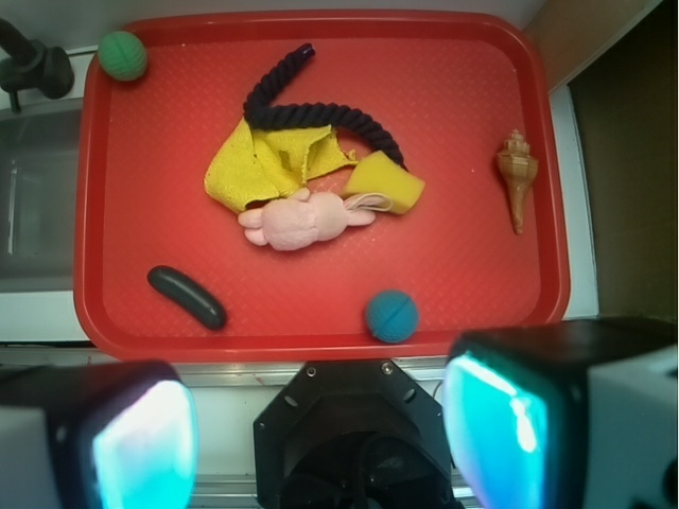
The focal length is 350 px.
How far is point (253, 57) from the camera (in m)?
0.31
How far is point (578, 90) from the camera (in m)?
0.31
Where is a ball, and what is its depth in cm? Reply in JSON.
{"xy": [392, 316], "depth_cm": 26.6}
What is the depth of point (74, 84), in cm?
30.6
